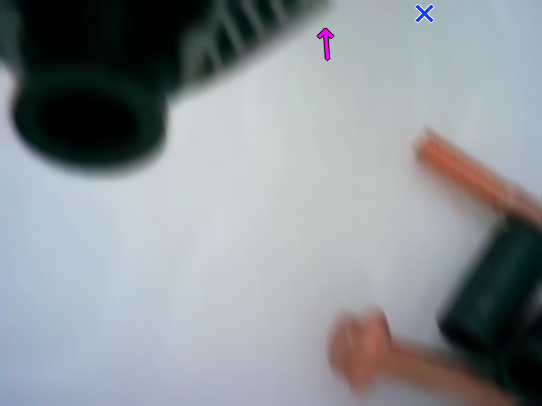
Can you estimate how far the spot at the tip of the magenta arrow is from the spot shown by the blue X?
Straight line: 5.5cm.
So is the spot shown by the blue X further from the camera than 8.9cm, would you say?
Yes
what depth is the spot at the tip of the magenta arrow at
The camera is 21.6cm from the spot at the tip of the magenta arrow.
